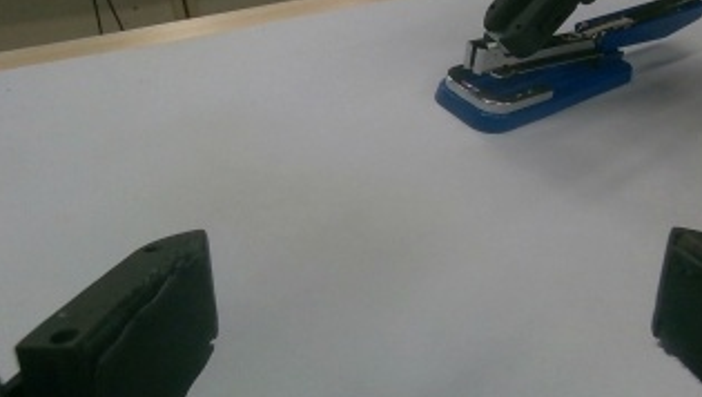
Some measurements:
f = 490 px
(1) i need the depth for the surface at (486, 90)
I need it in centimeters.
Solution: 27.3 centimeters.
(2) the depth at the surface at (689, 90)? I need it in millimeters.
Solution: It's about 309 millimeters away.
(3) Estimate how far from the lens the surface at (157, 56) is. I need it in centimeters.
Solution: I'd say 35.1 centimeters.
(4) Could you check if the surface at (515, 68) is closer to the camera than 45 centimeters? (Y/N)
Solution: Y
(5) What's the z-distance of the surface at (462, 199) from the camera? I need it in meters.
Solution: I'd say 0.229 meters.
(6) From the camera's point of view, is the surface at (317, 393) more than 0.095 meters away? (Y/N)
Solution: Y
